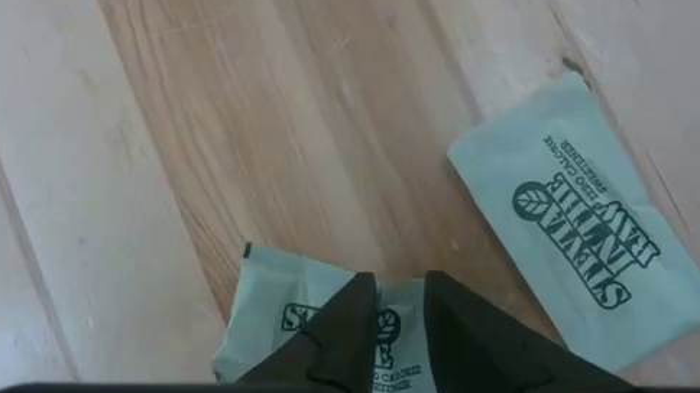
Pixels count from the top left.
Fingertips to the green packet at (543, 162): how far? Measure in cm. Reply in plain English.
The Euclidean distance from the gripper fingertips to the green packet at (543, 162) is 4.2 cm.
